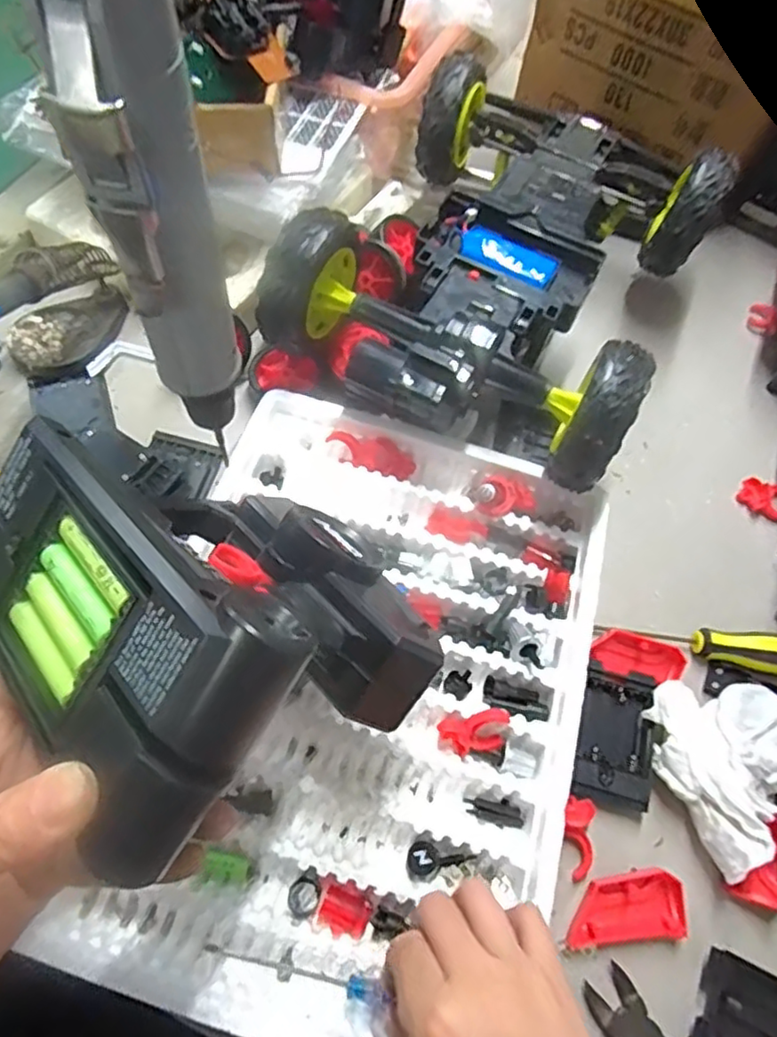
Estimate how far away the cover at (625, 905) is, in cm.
35.1
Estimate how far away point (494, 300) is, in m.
0.421
